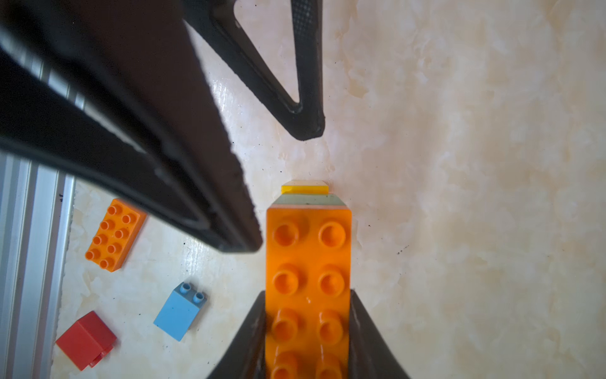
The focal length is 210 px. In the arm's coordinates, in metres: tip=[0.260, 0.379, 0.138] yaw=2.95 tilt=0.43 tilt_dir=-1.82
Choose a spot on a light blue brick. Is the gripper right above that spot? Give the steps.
Light blue brick: pixel (184, 304)
Spot straight below the gripper: (305, 303)
Error right in the picture ≈ -0.116 m
Error up in the picture ≈ -0.066 m
Picture right, in the arm's axes = (cos(yaw), sin(yaw)) = (cos(2.95), sin(2.95)) = (-0.982, 0.190)
Picture up, in the arm's axes = (-sin(yaw), cos(yaw)) = (-0.190, -0.982)
Move = error right * picture right + error up * picture up = -0.116 * (-0.982, 0.190) + (-0.066) * (-0.190, -0.982) = (0.126, 0.043) m
Goal = tip + move = (0.260, 0.379) + (0.126, 0.043) = (0.386, 0.422) m
Distance to move = sqrt(0.126^2 + 0.043^2) = 0.133 m
Lined up (within 0.02 m)? 0.133 >= 0.02, so no
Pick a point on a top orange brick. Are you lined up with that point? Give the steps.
Top orange brick: pixel (123, 220)
Spot straight below the gripper: (305, 303)
Error right in the picture ≈ -0.178 m
Error up in the picture ≈ 0.011 m
Picture right, in the arm's axes = (cos(yaw), sin(yaw)) = (cos(2.95), sin(2.95)) = (-0.982, 0.190)
Picture up, in the arm's axes = (-sin(yaw), cos(yaw)) = (-0.190, -0.982)
Move = error right * picture right + error up * picture up = -0.178 * (-0.982, 0.190) + 0.011 * (-0.190, -0.982) = (0.173, -0.045) m
Goal = tip + move = (0.260, 0.379) + (0.173, -0.045) = (0.433, 0.334) m
Distance to move = sqrt(0.173^2 + (-0.045)^2) = 0.179 m
Lined up (within 0.02 m)? 0.179 >= 0.02, so no
